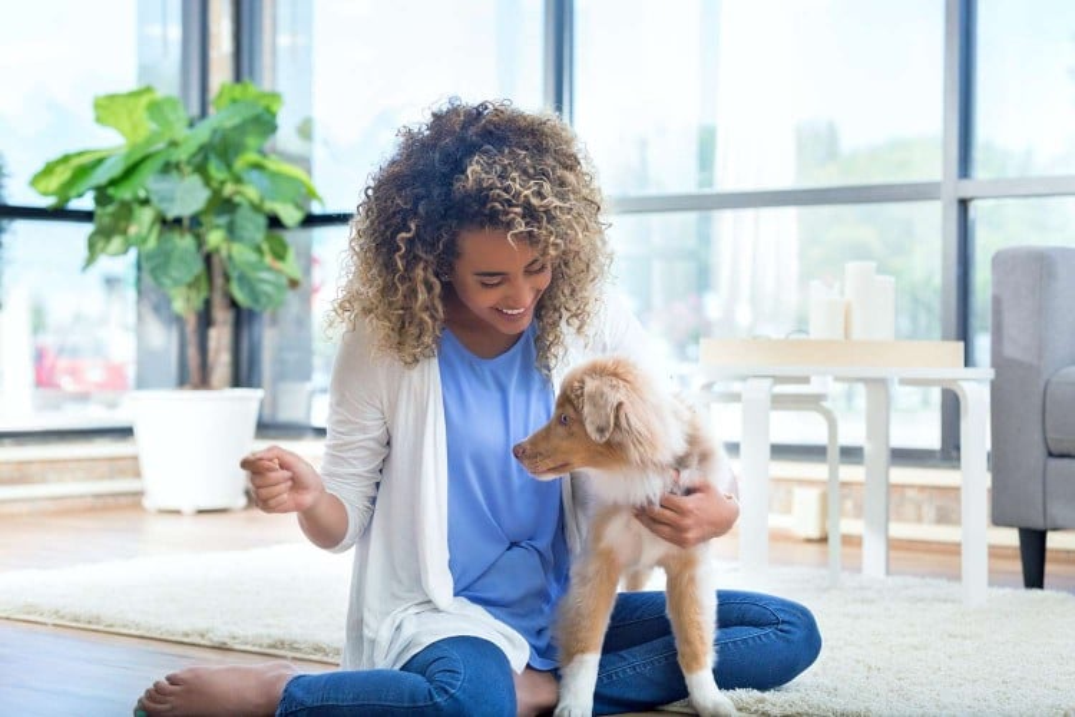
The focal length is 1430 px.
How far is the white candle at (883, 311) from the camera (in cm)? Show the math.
Opposite edges: (883, 274), (882, 340)
Actual size ~ 16.4 cm
Size in the image = sqrt((883 - 882)**2 + (340 - 274)**2) = 66 px
Distance from the camera = focal length * actual size / size in the image = 1430 * 16.4 / 66 = 355.3 cm
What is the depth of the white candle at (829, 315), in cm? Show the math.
Opposite edges: (827, 296), (827, 339)
Actual size ~ 10.8 cm
Size in the image = 339 - 296 = 43 px
Distance from the camera = focal length * actual size / size in the image = 1430 * 10.8 / 43 = 359.2 cm
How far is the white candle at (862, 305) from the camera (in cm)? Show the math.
Opposite edges: (860, 260), (857, 339)
Actual size ~ 20.0 cm
Size in the image = sqrt((860 - 857)**2 + (339 - 260)**2) = 79 px
Distance from the camera = focal length * actual size / size in the image = 1430 * 20.0 / 79 = 362.0 cm
